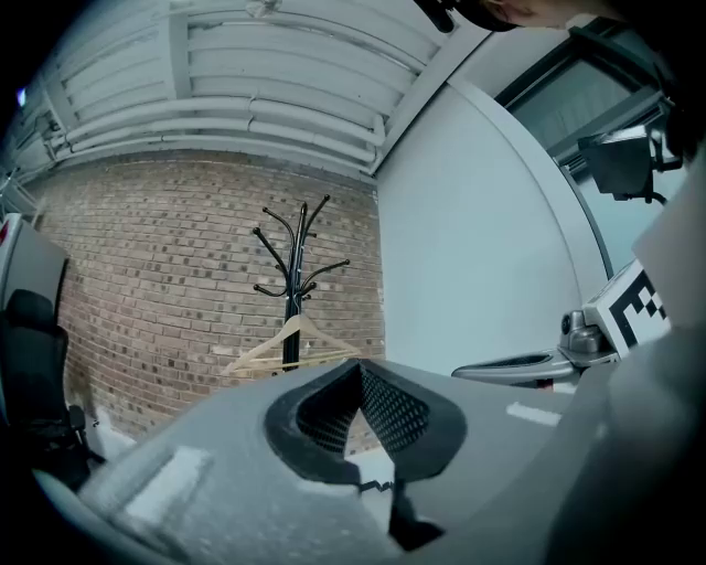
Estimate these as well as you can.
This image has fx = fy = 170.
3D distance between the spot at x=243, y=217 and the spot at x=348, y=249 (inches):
29
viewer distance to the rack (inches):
23
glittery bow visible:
no
